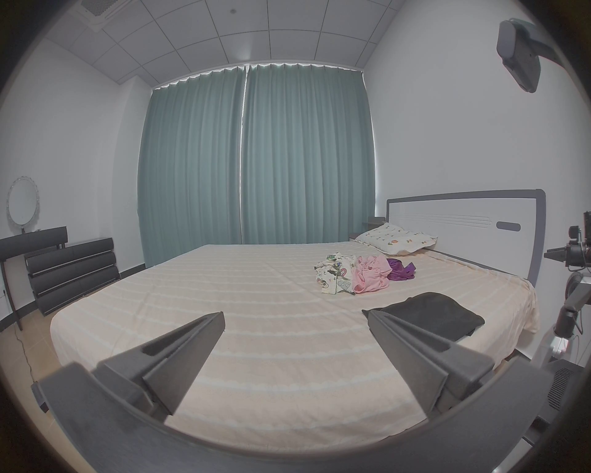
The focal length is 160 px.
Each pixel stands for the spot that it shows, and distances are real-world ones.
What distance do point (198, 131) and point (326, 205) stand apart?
75.64 inches

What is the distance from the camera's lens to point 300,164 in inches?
70.94

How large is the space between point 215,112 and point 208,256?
1.876 meters

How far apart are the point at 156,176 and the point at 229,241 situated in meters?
1.403

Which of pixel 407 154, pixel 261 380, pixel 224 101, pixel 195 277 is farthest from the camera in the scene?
pixel 224 101

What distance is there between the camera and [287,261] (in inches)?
39.02

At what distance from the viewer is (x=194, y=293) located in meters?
0.543

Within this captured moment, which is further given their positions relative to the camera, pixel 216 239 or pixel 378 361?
pixel 216 239

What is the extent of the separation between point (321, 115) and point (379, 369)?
2343 millimetres

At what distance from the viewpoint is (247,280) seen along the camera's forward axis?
69.3 centimetres

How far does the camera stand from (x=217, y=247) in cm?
142.0

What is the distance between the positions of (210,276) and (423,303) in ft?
2.855

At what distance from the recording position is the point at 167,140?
5.298 feet

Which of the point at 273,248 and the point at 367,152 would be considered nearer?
the point at 273,248

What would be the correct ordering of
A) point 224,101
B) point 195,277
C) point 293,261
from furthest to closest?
point 224,101 → point 293,261 → point 195,277

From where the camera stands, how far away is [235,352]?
0.968 feet

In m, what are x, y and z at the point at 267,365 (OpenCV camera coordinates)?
(-0.056, 0.261, 0.269)

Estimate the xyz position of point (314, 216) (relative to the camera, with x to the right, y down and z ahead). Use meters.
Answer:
(0.239, -0.248, 1.902)

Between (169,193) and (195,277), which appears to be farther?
(169,193)

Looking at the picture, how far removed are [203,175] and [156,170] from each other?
79.6 cm

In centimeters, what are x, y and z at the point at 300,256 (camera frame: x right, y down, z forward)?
(4.2, 13.8, 110.2)

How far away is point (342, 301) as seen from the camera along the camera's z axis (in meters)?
0.510

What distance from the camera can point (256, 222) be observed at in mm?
1870
